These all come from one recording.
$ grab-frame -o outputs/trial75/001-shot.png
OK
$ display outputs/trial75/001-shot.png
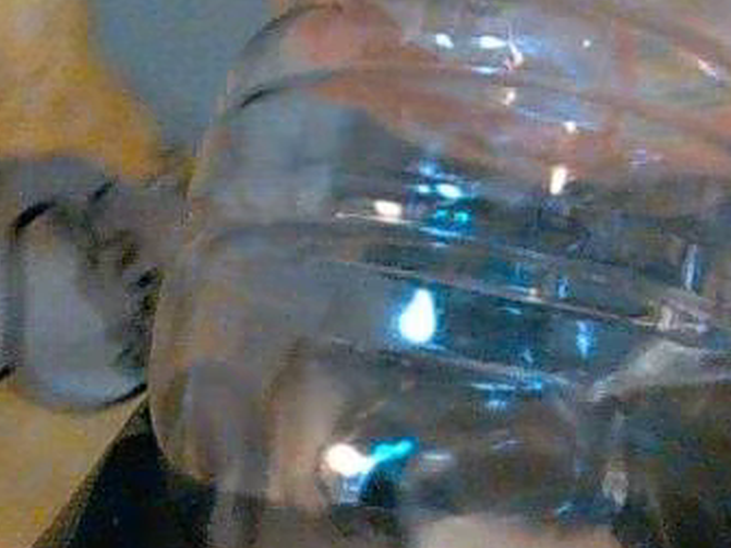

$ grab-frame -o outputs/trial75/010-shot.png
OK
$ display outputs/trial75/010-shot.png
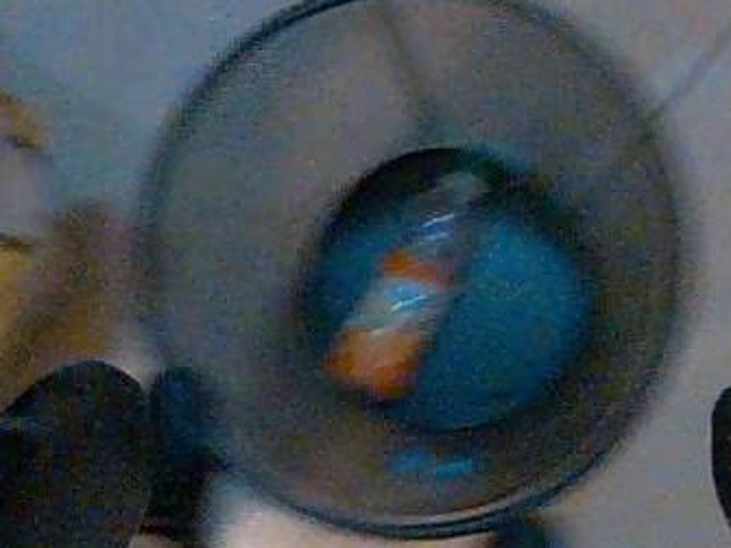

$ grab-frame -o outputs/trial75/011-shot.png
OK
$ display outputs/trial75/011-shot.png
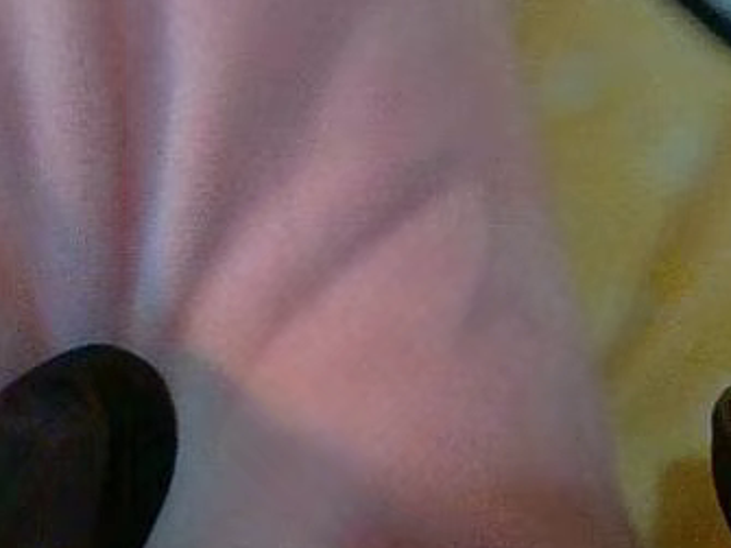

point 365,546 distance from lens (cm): 9
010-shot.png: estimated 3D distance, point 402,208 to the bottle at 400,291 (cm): 6
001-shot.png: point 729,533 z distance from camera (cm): 7
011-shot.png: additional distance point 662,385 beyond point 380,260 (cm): 4
